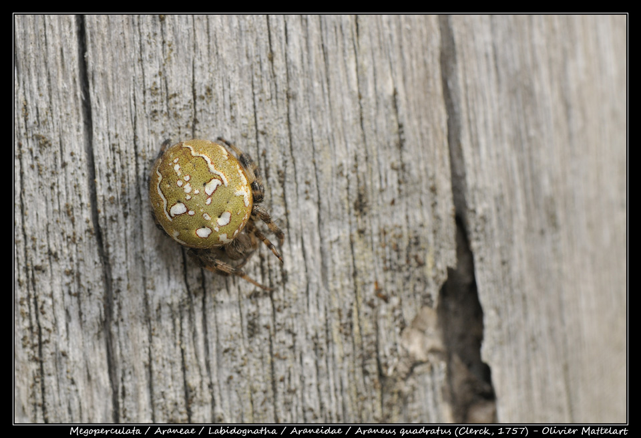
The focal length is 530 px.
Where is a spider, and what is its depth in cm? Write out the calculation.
Pixel: (211, 204)
Opposite edges: (167, 142), (269, 289)
Size in the image = sqrt((269 - 167)^2 + (289 - 142)^2) = 179 px
Physical size ≈ 2.4 cm
Depth = focal length * physical size / size in the image = 530 * 2.4 / 179 = 7.1 cm
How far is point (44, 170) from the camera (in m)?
0.069
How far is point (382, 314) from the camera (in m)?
0.082
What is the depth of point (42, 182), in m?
0.069
